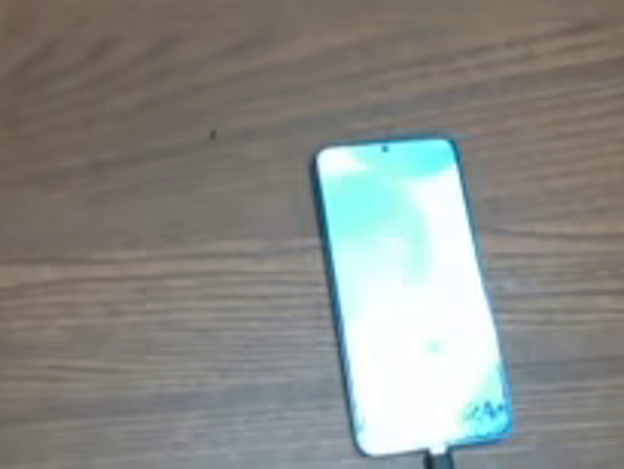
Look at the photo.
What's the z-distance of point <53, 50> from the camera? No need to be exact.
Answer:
52 cm
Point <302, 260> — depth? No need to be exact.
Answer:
49 cm
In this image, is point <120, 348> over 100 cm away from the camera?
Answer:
No
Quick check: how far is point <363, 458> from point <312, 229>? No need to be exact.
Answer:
12 cm
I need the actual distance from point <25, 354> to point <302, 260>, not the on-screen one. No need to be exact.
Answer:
14 cm
